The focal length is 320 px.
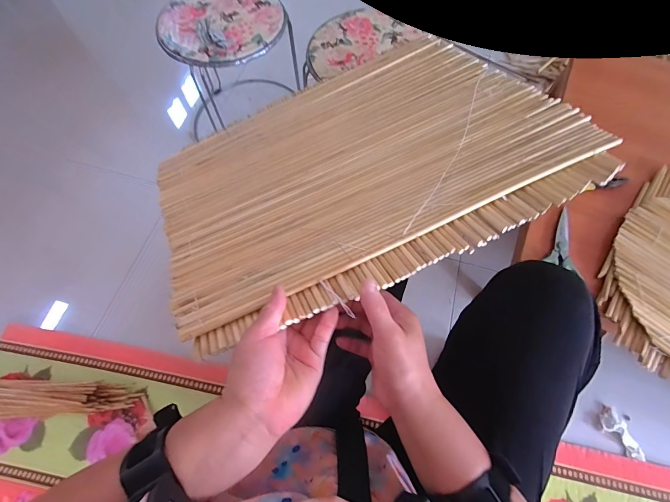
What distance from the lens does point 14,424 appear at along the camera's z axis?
678 millimetres

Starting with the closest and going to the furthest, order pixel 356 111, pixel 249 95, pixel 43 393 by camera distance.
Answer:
pixel 356 111 < pixel 43 393 < pixel 249 95

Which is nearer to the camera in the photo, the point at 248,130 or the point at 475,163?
the point at 475,163

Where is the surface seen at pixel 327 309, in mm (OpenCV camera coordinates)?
(-7, 56, 309)

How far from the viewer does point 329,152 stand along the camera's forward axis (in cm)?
47.9

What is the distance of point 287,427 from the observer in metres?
0.260

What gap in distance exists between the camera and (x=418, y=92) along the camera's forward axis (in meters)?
0.521

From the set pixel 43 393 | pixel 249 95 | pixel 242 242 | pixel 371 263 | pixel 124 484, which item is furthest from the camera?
pixel 249 95

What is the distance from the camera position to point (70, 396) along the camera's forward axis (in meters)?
0.657

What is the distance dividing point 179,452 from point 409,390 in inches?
7.29

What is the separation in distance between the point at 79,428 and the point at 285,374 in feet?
2.310

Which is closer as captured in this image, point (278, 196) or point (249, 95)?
point (278, 196)

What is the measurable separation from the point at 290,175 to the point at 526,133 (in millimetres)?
319

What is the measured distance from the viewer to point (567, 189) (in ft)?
1.158

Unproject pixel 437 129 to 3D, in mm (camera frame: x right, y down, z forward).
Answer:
(145, -171, 451)

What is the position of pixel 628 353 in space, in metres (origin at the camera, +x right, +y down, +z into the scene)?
(0.462, 0.161, 0.504)

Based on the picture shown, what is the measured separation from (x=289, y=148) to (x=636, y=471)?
0.885 meters

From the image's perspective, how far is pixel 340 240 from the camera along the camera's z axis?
1.157 feet

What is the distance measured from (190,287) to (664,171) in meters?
0.853

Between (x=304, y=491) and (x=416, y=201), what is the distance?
31.2 centimetres

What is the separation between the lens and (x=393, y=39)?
2.235 ft

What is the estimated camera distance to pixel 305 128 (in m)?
0.537
